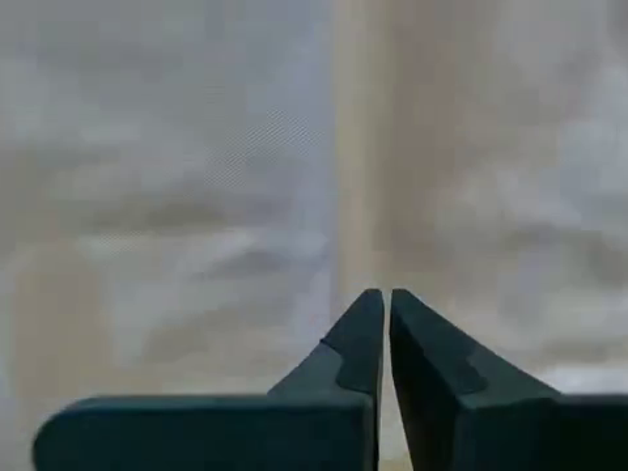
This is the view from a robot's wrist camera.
Input: how much farther is the spot at pixel x=614, y=219 compared to the spot at pixel x=368, y=383
Report lengths in m.
Output: 0.059
Input: Please determine how far apart the spot at pixel x=462, y=247 and the spot at pixel x=35, y=343 are. Report lengths in m.
Output: 0.130
Input: camera to the spot at pixel x=319, y=287 distance pls
Report lengths in m.
Output: 0.127
Input: How far away does the spot at pixel x=462, y=247 sit from the point where this was shot? Report lengths in m.
Output: 0.123
Input: Compute the depth of the spot at pixel x=370, y=305 in camera coordinates. Report lengths in m.
Output: 0.092
